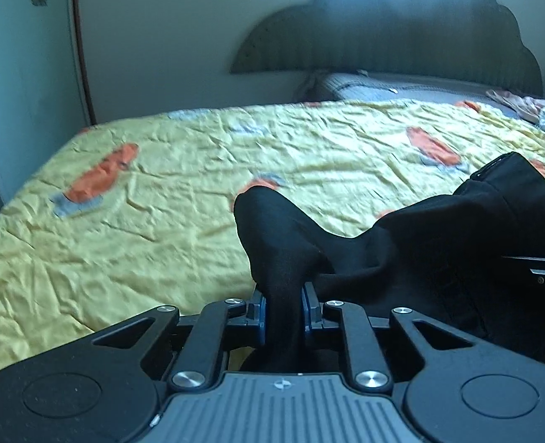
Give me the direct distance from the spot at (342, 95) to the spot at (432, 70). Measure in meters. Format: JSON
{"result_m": 0.79}

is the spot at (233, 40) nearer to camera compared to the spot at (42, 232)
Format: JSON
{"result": false}

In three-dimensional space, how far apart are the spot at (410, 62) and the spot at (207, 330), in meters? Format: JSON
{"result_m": 1.74}

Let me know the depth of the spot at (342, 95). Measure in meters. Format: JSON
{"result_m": 1.08}

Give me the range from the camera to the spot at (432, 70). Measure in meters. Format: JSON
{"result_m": 1.41}

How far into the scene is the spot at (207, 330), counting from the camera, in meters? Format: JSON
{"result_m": 0.08}

